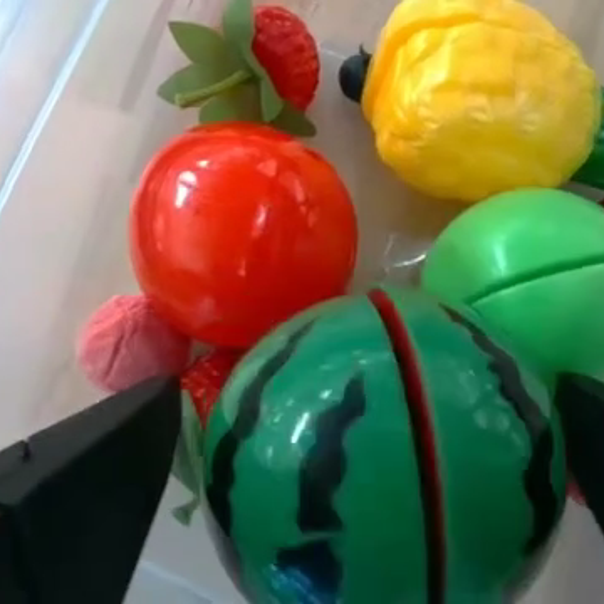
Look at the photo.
Scanning the photo from the right edge inward, does the strawberry @ (277, 54) show up later than the striped toy watermelon @ (378, 453)?
Answer: Yes
In a Cartesian frame with y pointing up over the image, would subtracting the y of the strawberry @ (277, 54) from the y of the red ball @ (240, 227) give a positive or negative number?
Answer: Negative
With two side-by-side cameras at this spot, which would have the bigger pixel offset between views: the strawberry @ (277, 54) or the striped toy watermelon @ (378, 453)?
Answer: The striped toy watermelon
If a person has spotted the red ball @ (240, 227), is looking rightward in the picture the right advice for finding the striped toy watermelon @ (378, 453)?
Answer: Yes
Does the striped toy watermelon @ (378, 453) miss out on being the more distant of it and the red ball @ (240, 227) from the lens?
Answer: Yes
